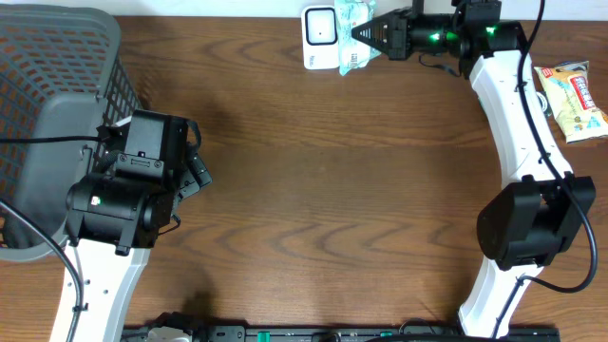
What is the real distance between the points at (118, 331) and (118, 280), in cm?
6.1
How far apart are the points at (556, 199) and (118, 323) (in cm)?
50.5
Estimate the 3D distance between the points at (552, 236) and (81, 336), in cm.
50.7
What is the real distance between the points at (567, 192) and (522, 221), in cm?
7.3
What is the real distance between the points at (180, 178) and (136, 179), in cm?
13.0
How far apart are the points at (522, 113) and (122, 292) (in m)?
0.474
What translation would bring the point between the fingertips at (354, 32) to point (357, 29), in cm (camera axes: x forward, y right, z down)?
-0.9, 0.4, -0.2
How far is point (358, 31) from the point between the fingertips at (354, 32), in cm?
1.0
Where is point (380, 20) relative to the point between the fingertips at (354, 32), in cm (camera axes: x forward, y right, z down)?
-4.4, 3.5, -0.6
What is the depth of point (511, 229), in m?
0.483
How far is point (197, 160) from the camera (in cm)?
61.2
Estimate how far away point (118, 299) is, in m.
0.406
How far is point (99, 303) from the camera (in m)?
0.389
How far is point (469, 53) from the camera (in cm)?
56.7
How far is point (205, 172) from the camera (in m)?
0.617
